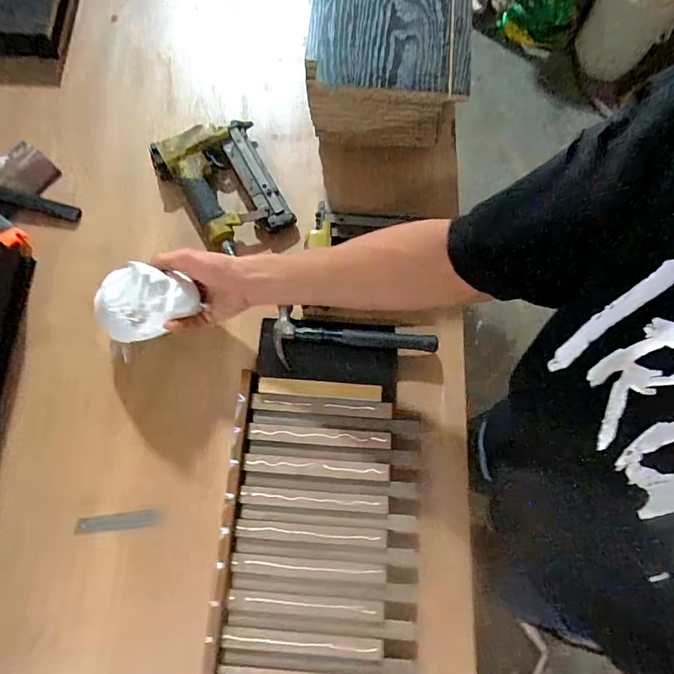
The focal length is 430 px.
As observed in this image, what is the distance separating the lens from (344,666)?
1.529ft

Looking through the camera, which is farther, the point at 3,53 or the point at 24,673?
the point at 3,53

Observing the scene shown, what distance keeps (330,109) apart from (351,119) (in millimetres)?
34

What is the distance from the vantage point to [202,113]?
729 mm

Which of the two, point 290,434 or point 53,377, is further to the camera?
point 53,377

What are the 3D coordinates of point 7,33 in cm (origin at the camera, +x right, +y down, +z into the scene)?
(-52.0, -47.9, 68.7)

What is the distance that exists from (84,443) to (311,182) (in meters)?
0.48

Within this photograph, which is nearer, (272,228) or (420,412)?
(420,412)

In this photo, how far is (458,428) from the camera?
54.8 cm

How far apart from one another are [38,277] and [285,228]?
36.2cm

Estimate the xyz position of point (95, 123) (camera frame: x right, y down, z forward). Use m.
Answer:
(-0.406, -0.359, 0.730)

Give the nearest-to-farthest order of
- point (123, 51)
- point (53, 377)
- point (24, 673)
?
point (24, 673), point (53, 377), point (123, 51)

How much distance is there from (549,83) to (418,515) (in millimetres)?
2205

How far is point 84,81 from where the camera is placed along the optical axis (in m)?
0.71

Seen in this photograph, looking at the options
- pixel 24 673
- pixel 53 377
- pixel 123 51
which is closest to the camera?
pixel 24 673

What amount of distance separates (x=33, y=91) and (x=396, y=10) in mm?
568

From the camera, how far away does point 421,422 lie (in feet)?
1.80

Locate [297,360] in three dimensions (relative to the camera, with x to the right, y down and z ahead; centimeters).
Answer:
(-5.2, 3.1, 56.8)

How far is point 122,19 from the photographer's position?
70.3 centimetres

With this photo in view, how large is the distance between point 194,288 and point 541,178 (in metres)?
0.39

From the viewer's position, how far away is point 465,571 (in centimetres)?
50.3

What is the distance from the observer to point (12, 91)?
0.68 m

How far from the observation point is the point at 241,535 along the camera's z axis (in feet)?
1.65
